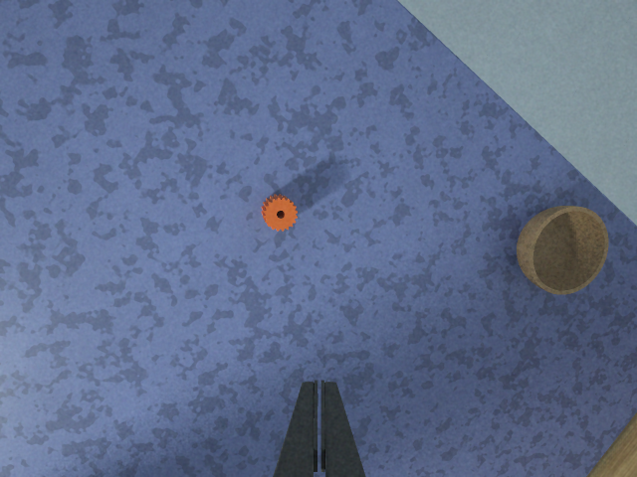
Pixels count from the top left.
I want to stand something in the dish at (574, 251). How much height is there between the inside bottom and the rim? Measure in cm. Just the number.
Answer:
2.7
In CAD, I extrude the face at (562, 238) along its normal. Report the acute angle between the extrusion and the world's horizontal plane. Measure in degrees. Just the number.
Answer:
90
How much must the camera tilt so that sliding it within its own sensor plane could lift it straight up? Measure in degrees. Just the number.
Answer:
74
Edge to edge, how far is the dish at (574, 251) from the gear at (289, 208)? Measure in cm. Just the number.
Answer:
18.3
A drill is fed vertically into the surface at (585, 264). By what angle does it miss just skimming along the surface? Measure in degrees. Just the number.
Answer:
10
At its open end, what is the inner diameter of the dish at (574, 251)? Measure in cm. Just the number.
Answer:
6.5
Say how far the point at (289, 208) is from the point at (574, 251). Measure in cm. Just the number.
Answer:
25.3
